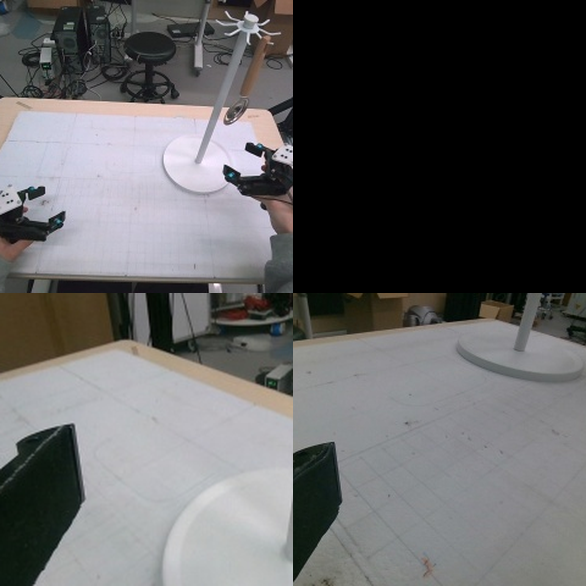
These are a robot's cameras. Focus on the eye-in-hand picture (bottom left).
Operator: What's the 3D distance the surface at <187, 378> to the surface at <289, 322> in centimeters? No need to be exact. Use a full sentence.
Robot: Measured point to point, the surface at <187, 378> and the surface at <289, 322> are 238 cm apart.
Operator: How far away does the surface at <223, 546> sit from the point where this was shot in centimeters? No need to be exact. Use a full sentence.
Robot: Measured from the camera, the surface at <223, 546> is 26 cm away.
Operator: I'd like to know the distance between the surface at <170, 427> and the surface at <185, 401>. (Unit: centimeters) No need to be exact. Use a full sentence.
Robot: The surface at <185, 401> lies at a distance from the surface at <170, 427> of about 7 cm.
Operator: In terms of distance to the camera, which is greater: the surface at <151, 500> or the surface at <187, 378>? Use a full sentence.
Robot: Given the surface at <151, 500> and the surface at <187, 378>, the farther one from the lens is the surface at <187, 378>.
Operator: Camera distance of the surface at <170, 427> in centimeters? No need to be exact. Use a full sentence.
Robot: Relative to the camera, the surface at <170, 427> sits at a depth of 45 cm.
